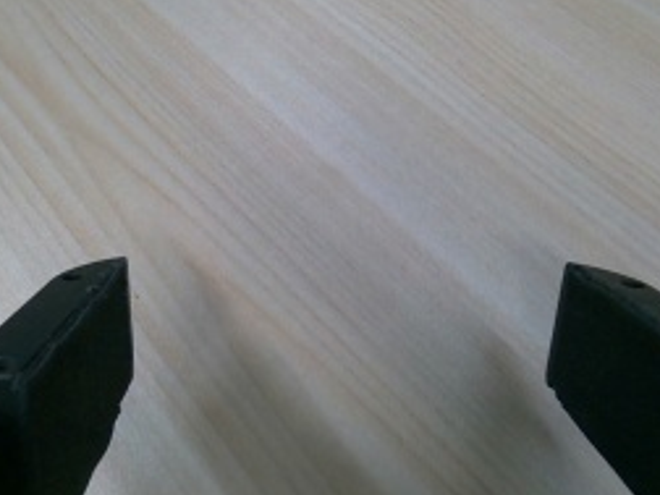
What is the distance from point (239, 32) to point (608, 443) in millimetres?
124

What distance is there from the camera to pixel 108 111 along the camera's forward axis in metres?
0.14

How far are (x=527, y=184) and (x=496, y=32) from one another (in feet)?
0.14

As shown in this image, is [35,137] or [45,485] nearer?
[45,485]

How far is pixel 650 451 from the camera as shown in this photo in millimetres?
77

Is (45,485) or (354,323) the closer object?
(45,485)

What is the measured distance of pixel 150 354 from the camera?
120 mm

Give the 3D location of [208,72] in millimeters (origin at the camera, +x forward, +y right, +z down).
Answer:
(145, -32, -45)

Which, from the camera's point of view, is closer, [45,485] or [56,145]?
[45,485]

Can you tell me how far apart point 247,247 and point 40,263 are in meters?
0.05

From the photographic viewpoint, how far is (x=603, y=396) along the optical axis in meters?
0.09

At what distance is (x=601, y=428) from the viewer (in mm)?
86

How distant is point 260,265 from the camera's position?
4.98 inches

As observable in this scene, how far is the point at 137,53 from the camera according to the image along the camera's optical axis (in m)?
0.15

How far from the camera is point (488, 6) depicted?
0.493 ft

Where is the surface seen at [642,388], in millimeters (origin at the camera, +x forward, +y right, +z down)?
(78, 41, 19)

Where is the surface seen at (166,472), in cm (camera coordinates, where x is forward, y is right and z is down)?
(11.2, -3.3, 4.5)

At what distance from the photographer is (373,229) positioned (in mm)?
129

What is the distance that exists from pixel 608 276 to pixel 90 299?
77mm

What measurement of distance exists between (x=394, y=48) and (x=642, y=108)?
6.0 centimetres
